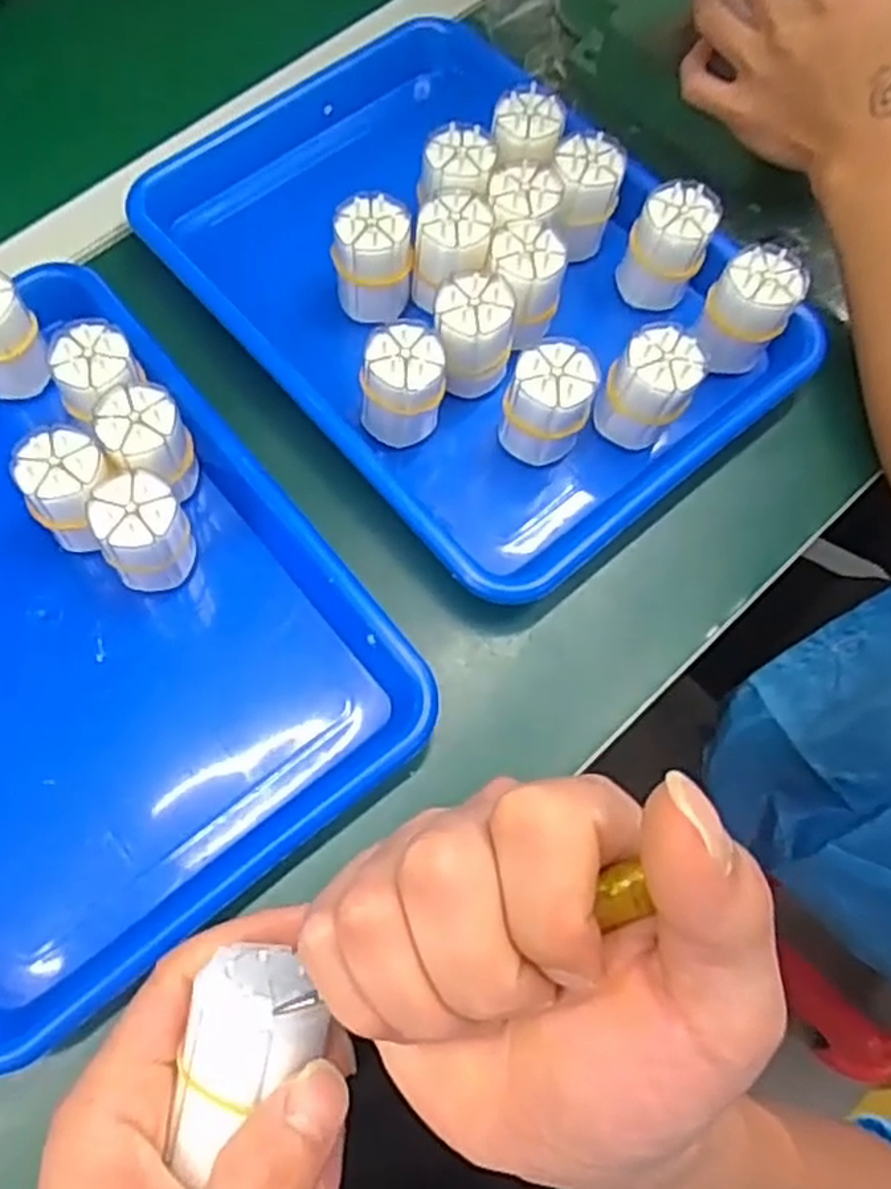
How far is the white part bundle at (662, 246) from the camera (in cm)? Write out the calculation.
Edge pixels: (693, 182), (641, 310)
Real span ≈ 7.5 cm
Span in the image = sqrt((693 - 641)^2 + (310 - 182)^2) = 138 px
Focal length ≈ 850 px
Depth = focal length * real span / span in the image = 850 * 7.5 / 138 = 46.2 cm
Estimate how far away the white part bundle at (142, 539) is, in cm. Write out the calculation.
Edge pixels: (117, 474), (172, 591)
Real span ≈ 6.0 cm
Span in the image = sqrt((172 - 117)^2 + (591 - 474)^2) = 129 px
Depth = focal length * real span / span in the image = 850 * 6.0 / 129 = 39.5 cm
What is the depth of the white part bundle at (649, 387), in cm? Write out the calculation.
Edge pixels: (682, 331), (613, 445)
Real span ≈ 6.7 cm
Span in the image = sqrt((682 - 613)^2 + (445 - 331)^2) = 133 px
Depth = focal length * real span / span in the image = 850 * 6.7 / 133 = 42.8 cm
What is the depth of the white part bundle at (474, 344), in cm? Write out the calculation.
Edge pixels: (474, 273), (474, 399)
Real span ≈ 6.4 cm
Span in the image = 399 - 273 = 126 px
Depth = focal length * real span / span in the image = 850 * 6.4 / 126 = 43.2 cm
